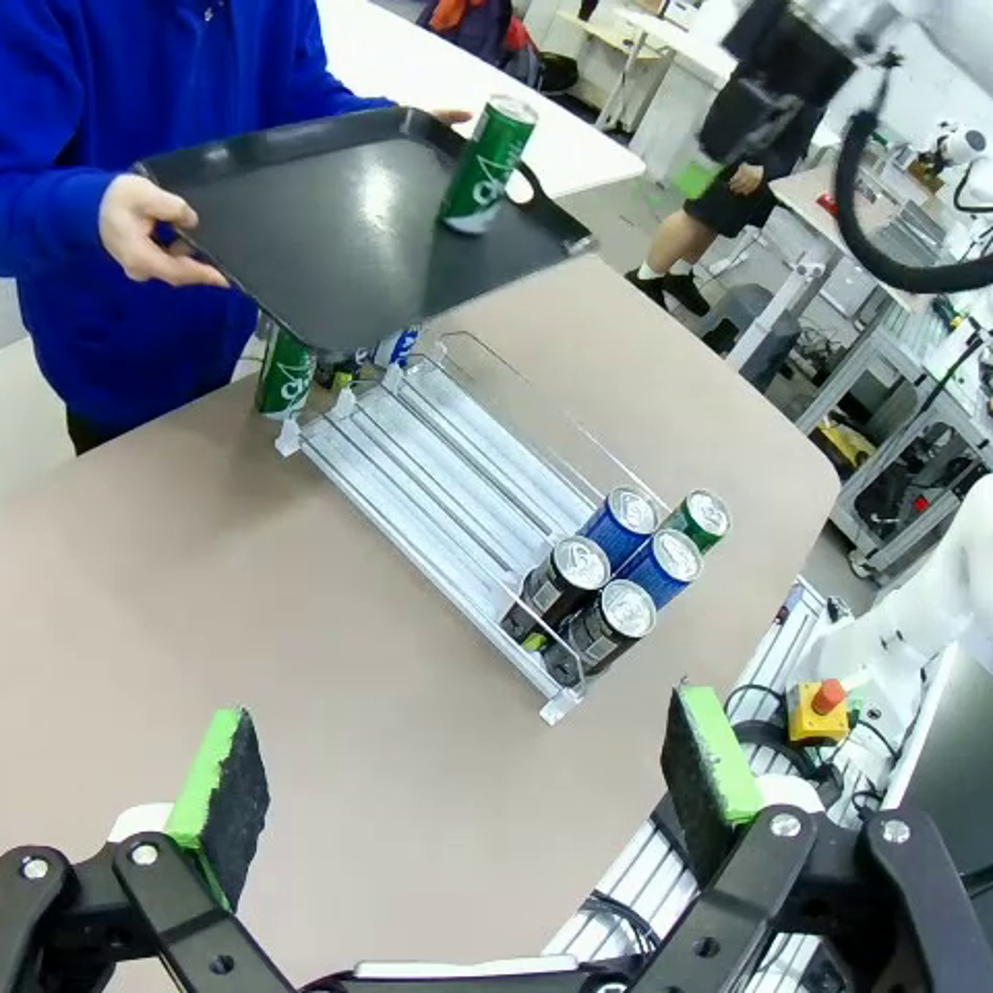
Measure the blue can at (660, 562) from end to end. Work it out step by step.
True size ≈ 5.2 cm
Edges: (643, 545), (686, 588)
Size in pixels = sqrt((686 - 643)^2 + (588 - 545)^2) = 61 px
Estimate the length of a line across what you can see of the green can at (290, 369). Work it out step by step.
True size ≈ 4.8 cm
Edges: (263, 367), (313, 372)
Size in pixels = sqrt((313 - 263)^2 + (372 - 367)^2) = 50 px
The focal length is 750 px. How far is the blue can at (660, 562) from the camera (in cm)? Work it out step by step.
Depth = focal length * true size / size in pixels = 750 * 5.2 / 61 = 63.9 cm
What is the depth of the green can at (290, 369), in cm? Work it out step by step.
Depth = focal length * true size / size in pixels = 750 * 4.8 / 50 = 72.0 cm
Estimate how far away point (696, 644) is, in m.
0.756
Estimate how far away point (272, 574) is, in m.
0.654
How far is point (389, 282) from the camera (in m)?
0.628
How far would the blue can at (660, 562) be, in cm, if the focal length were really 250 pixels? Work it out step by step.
Depth = focal length * true size / size in pixels = 250 * 5.2 / 61 = 21.3 cm
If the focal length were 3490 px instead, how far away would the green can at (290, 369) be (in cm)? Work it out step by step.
Depth = focal length * true size / size in pixels = 3490 * 4.8 / 50 = 335.0 cm
